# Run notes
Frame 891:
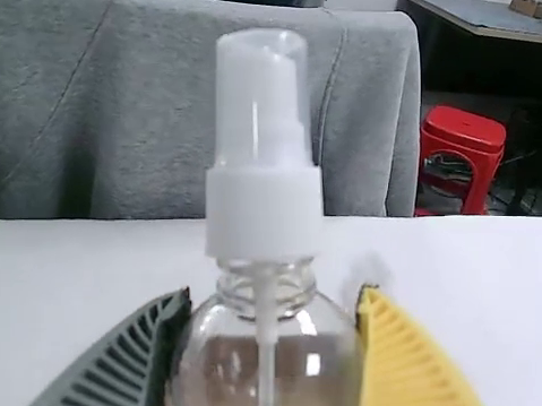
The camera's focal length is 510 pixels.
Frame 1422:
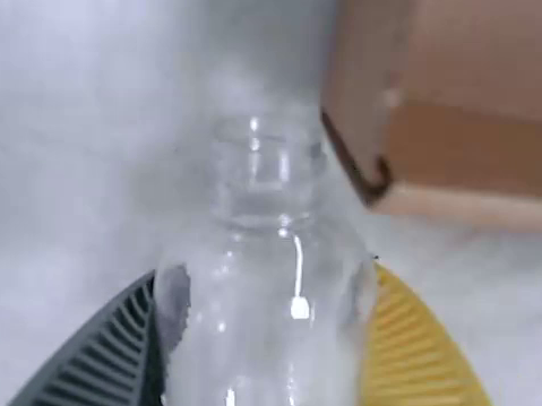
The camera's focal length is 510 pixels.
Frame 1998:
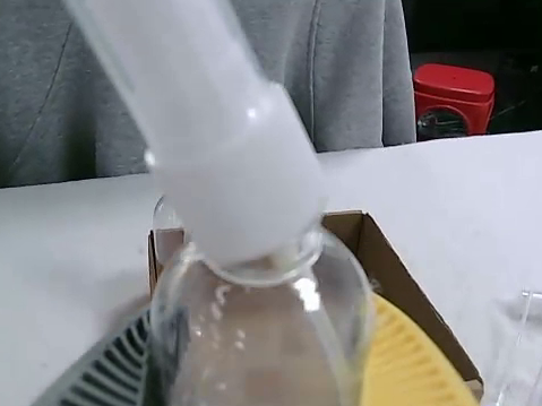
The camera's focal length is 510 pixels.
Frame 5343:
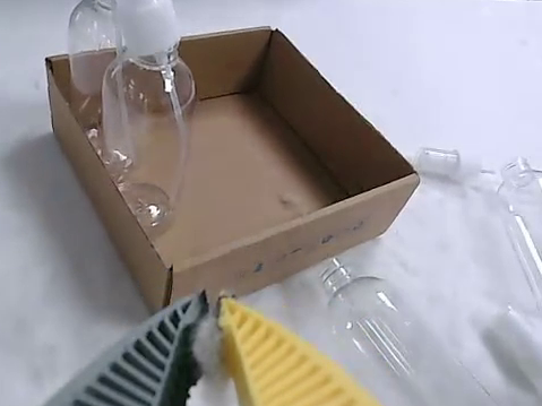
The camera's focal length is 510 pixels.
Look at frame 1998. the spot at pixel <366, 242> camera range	383 mm
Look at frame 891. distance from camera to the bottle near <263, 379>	98 mm
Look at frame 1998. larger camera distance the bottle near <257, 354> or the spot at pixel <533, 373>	The spot at pixel <533, 373>
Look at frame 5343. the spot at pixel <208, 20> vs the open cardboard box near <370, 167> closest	The open cardboard box near <370, 167>
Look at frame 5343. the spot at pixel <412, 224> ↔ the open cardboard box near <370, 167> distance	56 mm
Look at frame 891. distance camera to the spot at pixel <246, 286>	102 mm
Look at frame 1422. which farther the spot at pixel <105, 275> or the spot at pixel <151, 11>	The spot at pixel <105, 275>
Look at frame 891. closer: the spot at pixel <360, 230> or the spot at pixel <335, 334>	The spot at pixel <335, 334>
